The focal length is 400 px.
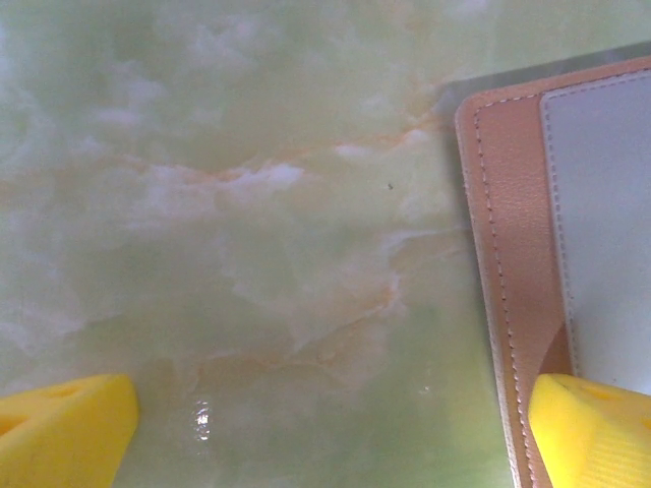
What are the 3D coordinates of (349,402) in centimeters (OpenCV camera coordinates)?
(0.6, 3.8, 9.6)

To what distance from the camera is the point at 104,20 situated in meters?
0.086

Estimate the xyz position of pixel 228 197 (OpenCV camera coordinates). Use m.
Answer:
(-0.022, -0.010, 0.090)

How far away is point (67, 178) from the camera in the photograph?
0.291ft

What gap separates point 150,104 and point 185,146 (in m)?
0.012

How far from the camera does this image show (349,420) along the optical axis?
0.097 meters

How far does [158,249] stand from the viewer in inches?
3.58

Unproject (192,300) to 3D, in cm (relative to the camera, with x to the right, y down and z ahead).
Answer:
(-3.1, 1.3, 9.2)

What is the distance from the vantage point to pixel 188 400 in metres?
0.095

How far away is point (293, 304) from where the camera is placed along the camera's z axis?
0.093 meters

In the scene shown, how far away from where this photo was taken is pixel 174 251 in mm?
91

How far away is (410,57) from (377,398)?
0.079m

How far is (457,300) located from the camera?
0.095 metres

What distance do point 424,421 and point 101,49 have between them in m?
0.113

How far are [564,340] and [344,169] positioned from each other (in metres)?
0.067

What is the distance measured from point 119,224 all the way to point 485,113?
0.087m

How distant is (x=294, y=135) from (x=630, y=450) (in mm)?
84

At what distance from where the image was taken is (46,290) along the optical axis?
0.091 m
